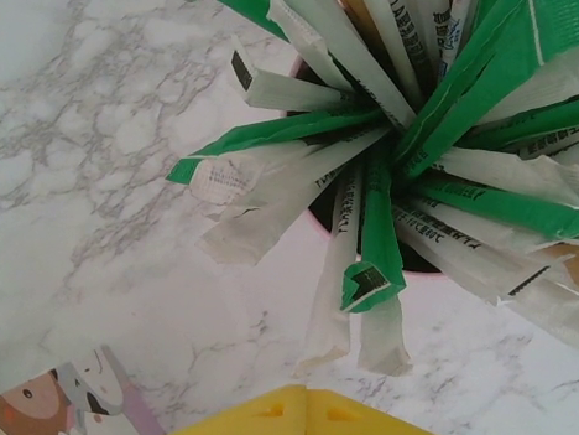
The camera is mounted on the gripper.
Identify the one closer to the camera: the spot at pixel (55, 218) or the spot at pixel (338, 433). spot at pixel (338, 433)
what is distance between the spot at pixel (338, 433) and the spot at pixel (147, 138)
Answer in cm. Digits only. 29.4
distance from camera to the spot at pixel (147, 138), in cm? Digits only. 33.3
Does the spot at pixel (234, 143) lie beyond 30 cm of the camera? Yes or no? No.
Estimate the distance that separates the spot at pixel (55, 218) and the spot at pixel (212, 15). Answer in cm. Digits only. 17.5
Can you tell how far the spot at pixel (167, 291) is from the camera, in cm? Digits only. 32.7
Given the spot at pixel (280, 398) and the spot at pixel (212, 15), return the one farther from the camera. spot at pixel (212, 15)
